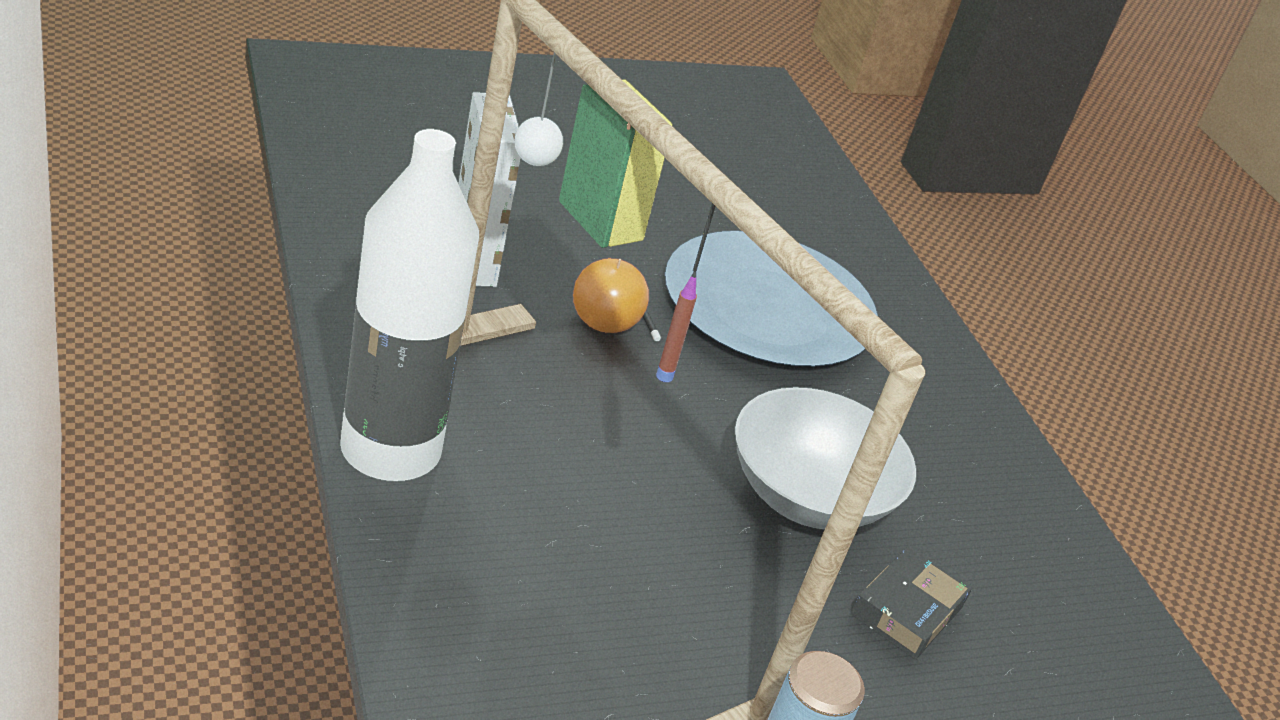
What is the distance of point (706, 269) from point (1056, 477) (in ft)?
1.395

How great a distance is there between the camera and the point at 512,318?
1411 mm

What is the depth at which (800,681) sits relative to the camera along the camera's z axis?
0.967 meters

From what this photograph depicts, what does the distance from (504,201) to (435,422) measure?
29.0 centimetres

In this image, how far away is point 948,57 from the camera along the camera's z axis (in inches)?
121.09

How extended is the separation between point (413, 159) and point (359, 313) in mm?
144

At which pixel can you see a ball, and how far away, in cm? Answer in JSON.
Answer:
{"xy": [538, 141], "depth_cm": 116.8}

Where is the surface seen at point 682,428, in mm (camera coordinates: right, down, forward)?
(40, 65, 1355)

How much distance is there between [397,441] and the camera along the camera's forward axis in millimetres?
1193

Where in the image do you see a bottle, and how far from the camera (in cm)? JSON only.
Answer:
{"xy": [409, 317], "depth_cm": 111.2}

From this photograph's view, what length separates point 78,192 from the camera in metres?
2.536

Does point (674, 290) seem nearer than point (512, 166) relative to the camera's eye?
No

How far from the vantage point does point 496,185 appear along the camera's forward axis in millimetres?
1385

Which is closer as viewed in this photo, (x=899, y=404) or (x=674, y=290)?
(x=899, y=404)

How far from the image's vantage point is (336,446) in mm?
1238

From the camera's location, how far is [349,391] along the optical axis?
1.191 metres

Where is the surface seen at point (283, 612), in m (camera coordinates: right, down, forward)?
(-0.477, 0.338, 1.918)

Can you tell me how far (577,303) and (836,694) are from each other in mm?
569

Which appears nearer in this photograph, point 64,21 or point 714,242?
point 714,242
